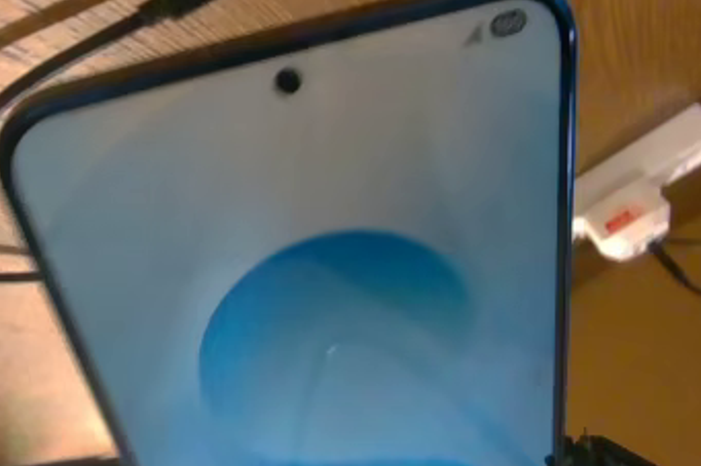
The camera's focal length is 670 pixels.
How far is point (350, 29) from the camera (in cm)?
7.9
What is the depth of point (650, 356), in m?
0.763
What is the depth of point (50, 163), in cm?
8.0
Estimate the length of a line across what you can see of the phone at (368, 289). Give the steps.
Physical size ~ 7.5 cm
Endpoints: (50, 289), (566, 289)
Size in the image = 566 - 50 = 516 px
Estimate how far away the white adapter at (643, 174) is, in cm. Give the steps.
Physical size ~ 5.4 cm
Endpoints: (626, 148), (669, 216)
Size in the image = sqrt((669 - 626)**2 + (216 - 148)**2) = 80 px
Distance = focal length * physical size / size in the image = 670 * 5.4 / 80 = 45.2 cm
